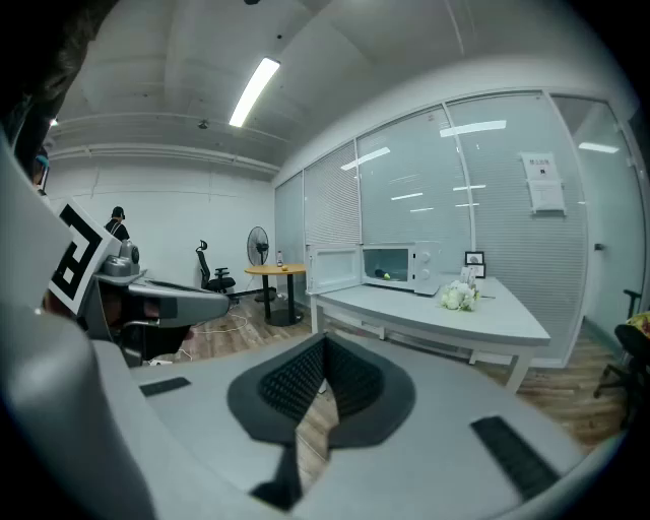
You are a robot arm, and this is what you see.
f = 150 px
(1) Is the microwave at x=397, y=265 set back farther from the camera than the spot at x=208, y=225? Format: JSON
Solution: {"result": false}
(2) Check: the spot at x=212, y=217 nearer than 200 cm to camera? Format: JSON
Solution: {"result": false}
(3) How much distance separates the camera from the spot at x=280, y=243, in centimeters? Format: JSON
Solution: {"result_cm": 304.4}
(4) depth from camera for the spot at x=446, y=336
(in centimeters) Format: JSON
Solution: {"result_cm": 35.6}
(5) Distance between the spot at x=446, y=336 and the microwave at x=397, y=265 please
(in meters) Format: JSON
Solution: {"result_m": 0.525}
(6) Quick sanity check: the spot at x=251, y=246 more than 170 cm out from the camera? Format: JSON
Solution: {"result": true}
